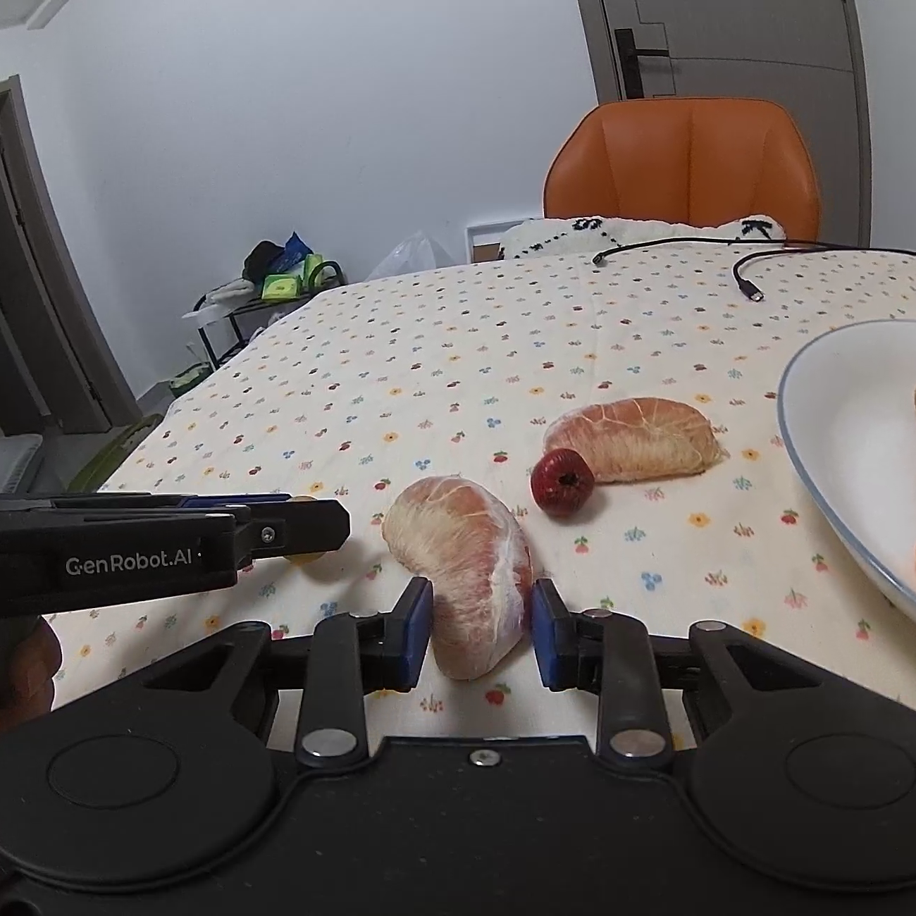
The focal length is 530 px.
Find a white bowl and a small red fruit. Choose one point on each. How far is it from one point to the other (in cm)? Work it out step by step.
White bowl: at (855, 440), depth ≈ 18.6 cm
Small red fruit: at (561, 481), depth ≈ 19.7 cm
Gap in the image plane ≈ 13.2 cm
Depth gap = 19.7 - 18.6 = 1.1 cm
Total distance = √(gap in the image plane² + depth gap²) = √(13.2² + 1.1²) = 13.2 cm
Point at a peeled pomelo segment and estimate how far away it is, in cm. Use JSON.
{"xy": [448, 529], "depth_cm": 15.7}
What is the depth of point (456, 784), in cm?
5.1
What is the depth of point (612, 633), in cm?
9.1
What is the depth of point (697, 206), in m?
0.77
